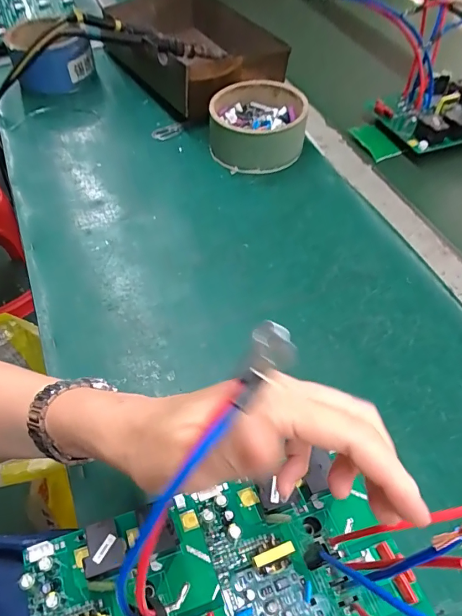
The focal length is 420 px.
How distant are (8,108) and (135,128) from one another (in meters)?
0.208

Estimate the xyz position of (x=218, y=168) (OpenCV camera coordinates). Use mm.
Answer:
(-19, -172, 581)

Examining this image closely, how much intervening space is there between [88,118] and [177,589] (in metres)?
0.648

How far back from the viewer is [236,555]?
0.255 m

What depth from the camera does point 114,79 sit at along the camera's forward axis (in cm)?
76.0

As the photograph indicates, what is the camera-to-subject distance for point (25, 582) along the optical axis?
227 mm

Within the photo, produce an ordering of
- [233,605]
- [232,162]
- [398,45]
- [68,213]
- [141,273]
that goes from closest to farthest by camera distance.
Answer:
[233,605] → [141,273] → [68,213] → [232,162] → [398,45]

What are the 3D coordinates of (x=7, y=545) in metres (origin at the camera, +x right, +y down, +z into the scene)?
(-0.231, 0.246, 0.381)

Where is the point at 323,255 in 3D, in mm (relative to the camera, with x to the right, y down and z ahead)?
(98, -50, 476)

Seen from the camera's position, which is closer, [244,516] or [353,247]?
[244,516]

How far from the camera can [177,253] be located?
481 millimetres

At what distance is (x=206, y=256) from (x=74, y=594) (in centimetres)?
34.3

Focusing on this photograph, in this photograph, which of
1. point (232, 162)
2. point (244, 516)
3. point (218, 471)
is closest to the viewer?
point (218, 471)

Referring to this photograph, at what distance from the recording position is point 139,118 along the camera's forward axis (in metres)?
0.670

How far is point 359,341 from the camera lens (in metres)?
0.404

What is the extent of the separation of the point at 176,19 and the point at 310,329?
65.5 centimetres

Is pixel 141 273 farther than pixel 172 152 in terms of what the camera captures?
No

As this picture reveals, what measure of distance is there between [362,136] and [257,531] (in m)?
0.543

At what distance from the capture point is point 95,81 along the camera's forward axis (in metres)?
0.749

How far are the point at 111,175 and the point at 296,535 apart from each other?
1.597 feet

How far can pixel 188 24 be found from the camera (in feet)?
2.679

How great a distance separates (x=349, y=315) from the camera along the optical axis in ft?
1.395

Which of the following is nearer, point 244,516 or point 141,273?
point 244,516
